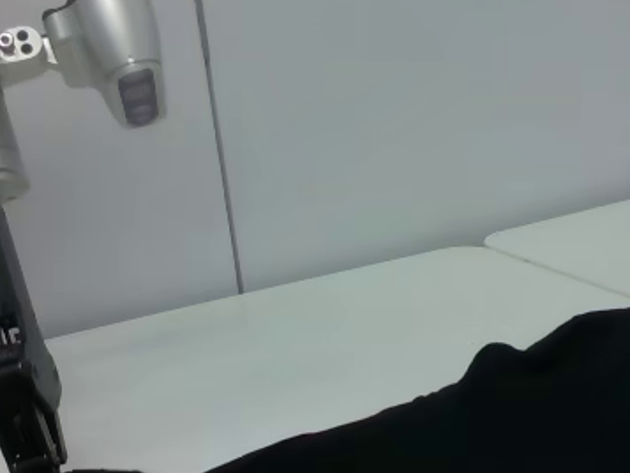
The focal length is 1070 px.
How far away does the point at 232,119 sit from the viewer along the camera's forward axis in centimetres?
80.7

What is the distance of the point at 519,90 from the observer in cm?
90.1

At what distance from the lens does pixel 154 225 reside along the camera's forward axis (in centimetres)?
80.1

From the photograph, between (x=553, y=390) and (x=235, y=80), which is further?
(x=235, y=80)

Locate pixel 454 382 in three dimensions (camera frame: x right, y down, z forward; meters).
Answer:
(0.078, 0.082, 0.595)

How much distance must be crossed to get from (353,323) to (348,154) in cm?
18.0

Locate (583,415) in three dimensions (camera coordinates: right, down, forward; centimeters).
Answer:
(13.3, 8.9, 52.5)

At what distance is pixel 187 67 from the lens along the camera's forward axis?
785 millimetres

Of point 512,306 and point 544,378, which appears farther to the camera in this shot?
point 512,306

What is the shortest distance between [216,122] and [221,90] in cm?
2.4

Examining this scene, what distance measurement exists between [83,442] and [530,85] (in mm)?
505

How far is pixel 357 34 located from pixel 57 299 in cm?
30.2

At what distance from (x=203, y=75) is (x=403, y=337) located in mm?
255

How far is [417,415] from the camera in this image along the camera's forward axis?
54.2 cm

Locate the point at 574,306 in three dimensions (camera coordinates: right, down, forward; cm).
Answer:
(17.2, 4.6, 70.1)

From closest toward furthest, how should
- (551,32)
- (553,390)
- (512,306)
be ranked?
1. (553,390)
2. (512,306)
3. (551,32)

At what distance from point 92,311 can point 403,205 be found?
26.4cm

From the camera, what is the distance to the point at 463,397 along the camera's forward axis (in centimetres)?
55.6

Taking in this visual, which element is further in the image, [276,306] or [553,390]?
[276,306]

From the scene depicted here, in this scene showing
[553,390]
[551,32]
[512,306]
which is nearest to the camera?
[553,390]

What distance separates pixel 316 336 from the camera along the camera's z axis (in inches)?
27.77

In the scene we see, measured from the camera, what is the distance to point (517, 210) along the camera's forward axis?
36.49 inches

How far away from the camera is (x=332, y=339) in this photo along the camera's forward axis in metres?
0.694
